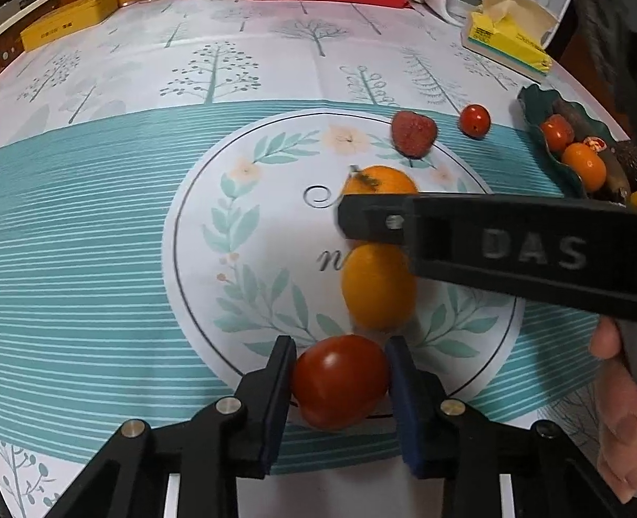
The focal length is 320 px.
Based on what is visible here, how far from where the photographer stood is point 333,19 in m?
0.33

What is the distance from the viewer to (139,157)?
174mm

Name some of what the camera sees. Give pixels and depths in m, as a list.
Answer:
- tomato [340, 380]: 0.097 m
- printed circle [190, 245]: 0.147 m

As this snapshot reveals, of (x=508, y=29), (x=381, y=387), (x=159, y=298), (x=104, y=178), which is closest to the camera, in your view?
(x=381, y=387)

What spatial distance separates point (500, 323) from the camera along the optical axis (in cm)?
14.4

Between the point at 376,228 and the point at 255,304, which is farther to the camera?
the point at 255,304

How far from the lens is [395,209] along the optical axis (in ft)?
0.35

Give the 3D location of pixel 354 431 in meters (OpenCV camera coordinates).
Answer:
(0.014, 0.068, 0.114)

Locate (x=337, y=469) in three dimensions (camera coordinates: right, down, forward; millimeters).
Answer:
(6, 81, 105)

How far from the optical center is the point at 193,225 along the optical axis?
0.502 ft

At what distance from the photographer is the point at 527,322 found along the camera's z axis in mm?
146

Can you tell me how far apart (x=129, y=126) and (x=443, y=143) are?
0.23m

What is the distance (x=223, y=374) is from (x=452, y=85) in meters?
0.32

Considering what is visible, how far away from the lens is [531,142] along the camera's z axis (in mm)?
243

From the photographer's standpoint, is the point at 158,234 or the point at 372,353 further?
the point at 158,234

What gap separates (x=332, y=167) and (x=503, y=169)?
0.442 feet

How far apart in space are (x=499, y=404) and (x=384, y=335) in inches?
2.63

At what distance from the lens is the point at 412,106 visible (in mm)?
235
